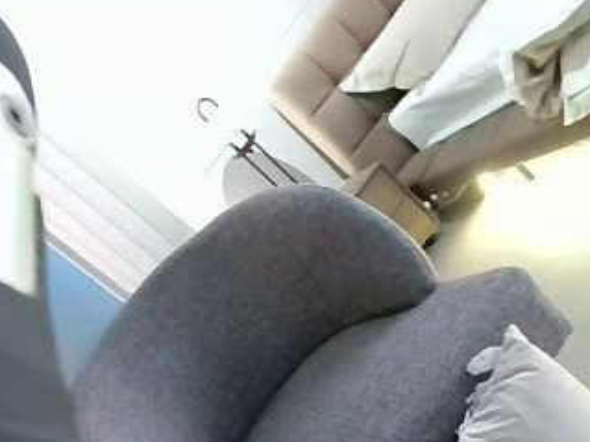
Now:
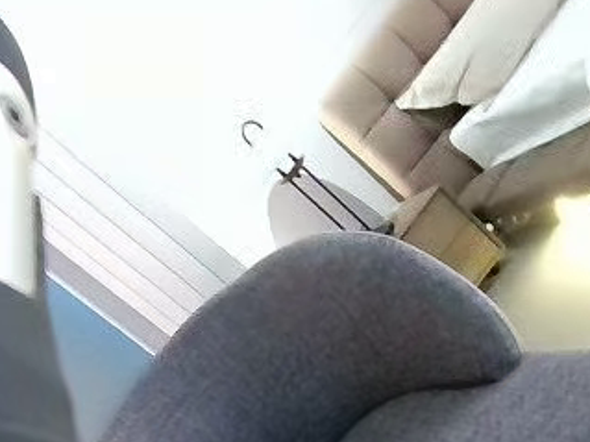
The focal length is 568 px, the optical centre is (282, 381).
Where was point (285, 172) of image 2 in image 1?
[239, 148]
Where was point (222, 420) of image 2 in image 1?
[190, 356]
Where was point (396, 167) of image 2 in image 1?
[341, 146]
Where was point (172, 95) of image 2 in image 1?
[131, 71]
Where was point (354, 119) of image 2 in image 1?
[301, 100]
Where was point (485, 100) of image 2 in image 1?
[419, 85]
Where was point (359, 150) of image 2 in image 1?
[307, 130]
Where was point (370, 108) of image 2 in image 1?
[316, 90]
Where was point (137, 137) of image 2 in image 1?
[97, 111]
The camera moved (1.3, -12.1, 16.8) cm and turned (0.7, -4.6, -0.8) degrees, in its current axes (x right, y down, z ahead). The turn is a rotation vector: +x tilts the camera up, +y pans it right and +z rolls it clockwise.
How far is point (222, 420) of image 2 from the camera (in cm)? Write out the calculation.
In image 1: (190, 356)
Lens distortion: small
With the camera's turn undone = (190, 356) rotated by (-0.7, 4.6, 0.8) degrees = (237, 362)
Parallax in y = 362 − 420 = -58 px
Pixels from centre = 362 − 381 = -19 px
Depth = (focal length × move down − pixels from centre × move ahead) ÷ parallax = (568 × (-12.1) − (-19) × 16.8) ÷ (-58) = (-6872.8 − (-319.2)) ÷ (-58) = -6553.6 ÷ (-58) = 113.0 cm
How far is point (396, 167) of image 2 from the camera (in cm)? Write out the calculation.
In image 1: (341, 146)
Lens distortion: small
With the camera's turn undone = (341, 146) rotated by (-0.7, 4.6, 0.8) degrees = (390, 153)
Parallax in y = 153 − 167 = -14 px
Pixels from centre = 153 − 381 = -228 px
Depth = (focal length × move down − pixels from centre × move ahead) ÷ parallax = (568 × (-12.1) − (-228) × 16.8) ÷ (-14) = (-6872.8 − (-3830.4)) ÷ (-14) = -3042.4 ÷ (-14) = 217.3 cm
